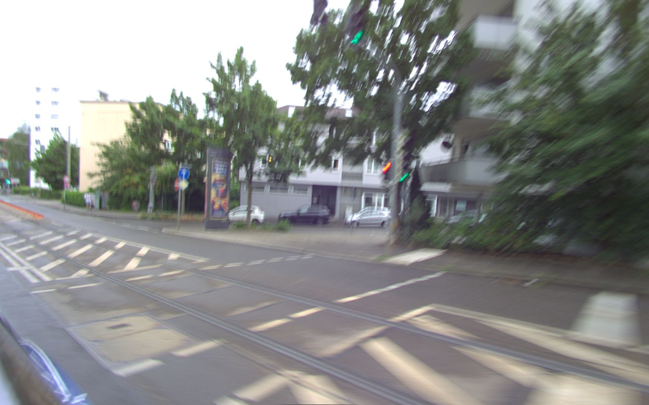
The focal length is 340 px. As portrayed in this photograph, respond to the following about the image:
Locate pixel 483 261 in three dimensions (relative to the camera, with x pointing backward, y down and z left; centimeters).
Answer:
(-932, 163, -453)

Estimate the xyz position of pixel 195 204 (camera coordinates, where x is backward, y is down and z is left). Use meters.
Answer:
(-34.93, 0.26, 12.86)

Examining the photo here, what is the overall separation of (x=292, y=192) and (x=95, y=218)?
1787cm

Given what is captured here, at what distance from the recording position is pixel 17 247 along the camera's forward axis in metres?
12.5

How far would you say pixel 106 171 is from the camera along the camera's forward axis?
37.1m

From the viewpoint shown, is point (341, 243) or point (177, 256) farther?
point (341, 243)

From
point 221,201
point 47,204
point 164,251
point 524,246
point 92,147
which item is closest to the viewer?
point 524,246

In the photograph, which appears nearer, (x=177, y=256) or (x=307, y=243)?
(x=177, y=256)

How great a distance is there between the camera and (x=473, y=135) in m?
17.2

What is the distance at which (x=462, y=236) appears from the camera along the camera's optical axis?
1093 cm

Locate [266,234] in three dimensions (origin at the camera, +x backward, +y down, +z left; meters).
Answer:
(-20.14, 1.91, 3.14)

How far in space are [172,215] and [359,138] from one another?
87.3 ft

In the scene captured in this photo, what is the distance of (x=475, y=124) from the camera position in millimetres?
15913

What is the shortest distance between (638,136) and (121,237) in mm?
19039

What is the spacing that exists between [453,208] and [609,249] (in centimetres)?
2780

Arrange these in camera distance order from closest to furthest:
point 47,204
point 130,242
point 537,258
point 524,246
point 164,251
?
point 537,258 < point 524,246 < point 164,251 < point 130,242 < point 47,204

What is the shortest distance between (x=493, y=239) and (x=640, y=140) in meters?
4.42

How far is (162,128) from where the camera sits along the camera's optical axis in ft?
89.8

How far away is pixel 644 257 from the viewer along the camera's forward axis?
8275mm

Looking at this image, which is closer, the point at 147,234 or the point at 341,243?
the point at 341,243

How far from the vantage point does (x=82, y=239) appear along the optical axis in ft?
50.7

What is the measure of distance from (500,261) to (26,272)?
1194 cm

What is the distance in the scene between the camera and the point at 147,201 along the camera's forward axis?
1329 inches
